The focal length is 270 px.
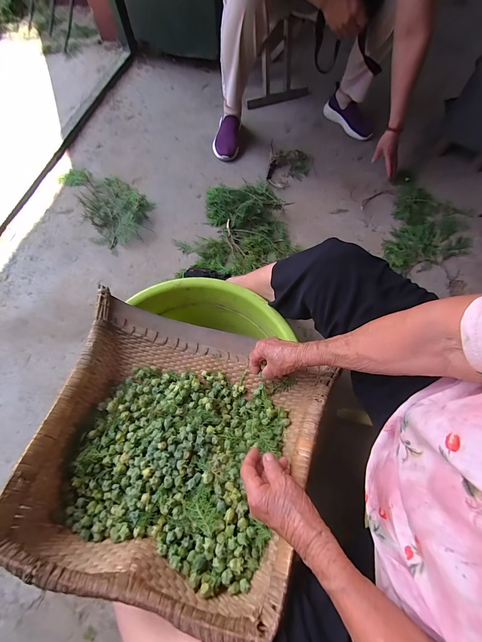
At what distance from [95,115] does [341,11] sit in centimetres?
95.7

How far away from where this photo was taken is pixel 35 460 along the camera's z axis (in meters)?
0.38

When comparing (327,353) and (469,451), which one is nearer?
(469,451)

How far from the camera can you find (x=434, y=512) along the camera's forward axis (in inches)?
9.95

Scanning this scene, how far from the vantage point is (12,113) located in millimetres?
1163

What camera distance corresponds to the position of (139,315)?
0.58m

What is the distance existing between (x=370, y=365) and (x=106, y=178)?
1.06m

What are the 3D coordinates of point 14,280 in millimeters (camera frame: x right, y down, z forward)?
(-679, -122, 805)

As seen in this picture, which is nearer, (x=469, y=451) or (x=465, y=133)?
(x=469, y=451)

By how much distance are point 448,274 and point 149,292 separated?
0.91 metres

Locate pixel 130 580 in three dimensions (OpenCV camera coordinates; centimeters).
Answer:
(-13.5, 31.7, 32.9)

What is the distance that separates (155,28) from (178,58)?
137mm

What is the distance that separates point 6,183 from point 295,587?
1.41 metres

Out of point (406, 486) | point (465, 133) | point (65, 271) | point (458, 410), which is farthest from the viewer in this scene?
point (465, 133)

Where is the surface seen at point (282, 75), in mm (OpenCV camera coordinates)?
(201, -1184, 1297)

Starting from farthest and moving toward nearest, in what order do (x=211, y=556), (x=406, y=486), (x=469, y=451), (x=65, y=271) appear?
(x=65, y=271), (x=211, y=556), (x=406, y=486), (x=469, y=451)

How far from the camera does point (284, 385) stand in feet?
1.72

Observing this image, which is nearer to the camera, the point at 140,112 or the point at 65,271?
the point at 65,271

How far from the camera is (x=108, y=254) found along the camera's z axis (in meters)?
0.87

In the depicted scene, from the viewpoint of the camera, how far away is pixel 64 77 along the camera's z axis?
3.927 ft

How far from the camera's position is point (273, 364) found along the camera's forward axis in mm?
460

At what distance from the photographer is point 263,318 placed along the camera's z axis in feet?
2.02

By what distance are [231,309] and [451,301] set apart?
45.3cm
